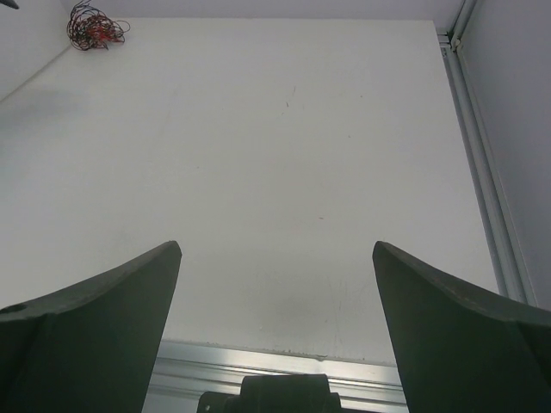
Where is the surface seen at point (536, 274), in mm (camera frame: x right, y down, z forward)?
(335, 82, 428)

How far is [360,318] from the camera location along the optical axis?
396 mm

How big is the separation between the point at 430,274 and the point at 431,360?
2.4cm

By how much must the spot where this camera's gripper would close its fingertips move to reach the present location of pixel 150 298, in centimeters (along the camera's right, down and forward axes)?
(-4.2, 1.3, -3.3)

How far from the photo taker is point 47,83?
2.215ft

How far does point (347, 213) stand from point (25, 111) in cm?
62.8

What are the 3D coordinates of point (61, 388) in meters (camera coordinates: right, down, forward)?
(-0.046, 0.038, 0.072)

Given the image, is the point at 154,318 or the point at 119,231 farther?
the point at 119,231

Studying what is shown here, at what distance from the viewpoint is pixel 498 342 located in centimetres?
6.6

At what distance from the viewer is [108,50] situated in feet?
2.384

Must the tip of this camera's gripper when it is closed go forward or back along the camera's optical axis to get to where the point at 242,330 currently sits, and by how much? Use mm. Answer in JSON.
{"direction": "forward", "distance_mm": 247}

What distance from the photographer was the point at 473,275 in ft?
1.357

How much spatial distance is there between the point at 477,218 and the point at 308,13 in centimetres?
57.4

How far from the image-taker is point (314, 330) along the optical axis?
39.1cm

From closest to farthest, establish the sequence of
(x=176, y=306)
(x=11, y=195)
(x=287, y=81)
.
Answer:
(x=176, y=306) < (x=11, y=195) < (x=287, y=81)

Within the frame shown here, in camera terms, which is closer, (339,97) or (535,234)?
(535,234)

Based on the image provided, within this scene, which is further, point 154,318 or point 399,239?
point 399,239

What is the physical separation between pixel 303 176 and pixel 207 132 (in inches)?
7.37

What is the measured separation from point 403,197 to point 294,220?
0.160m

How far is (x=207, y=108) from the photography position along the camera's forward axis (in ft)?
1.981

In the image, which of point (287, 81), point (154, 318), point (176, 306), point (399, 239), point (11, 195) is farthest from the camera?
point (287, 81)

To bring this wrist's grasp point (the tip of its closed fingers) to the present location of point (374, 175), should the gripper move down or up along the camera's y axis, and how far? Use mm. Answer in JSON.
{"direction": "up", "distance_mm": 70}

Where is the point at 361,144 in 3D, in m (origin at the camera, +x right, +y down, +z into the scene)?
(0.136, -0.108, 0.541)

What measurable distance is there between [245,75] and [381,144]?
299mm

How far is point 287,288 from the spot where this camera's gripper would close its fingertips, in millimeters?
282

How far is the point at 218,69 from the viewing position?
0.668 metres

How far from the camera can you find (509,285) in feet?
1.384
